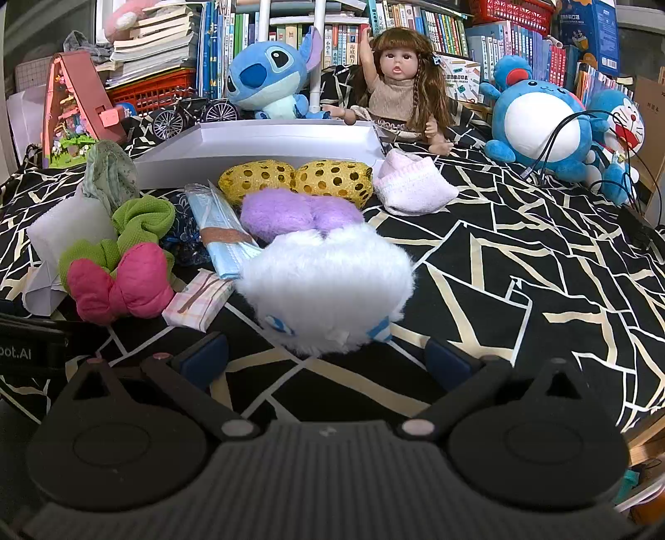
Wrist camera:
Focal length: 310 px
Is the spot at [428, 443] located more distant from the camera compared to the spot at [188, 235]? No.
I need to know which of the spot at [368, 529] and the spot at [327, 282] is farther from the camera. spot at [327, 282]
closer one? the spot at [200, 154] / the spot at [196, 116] spot at [200, 154]
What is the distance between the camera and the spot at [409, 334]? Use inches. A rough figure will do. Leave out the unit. 6
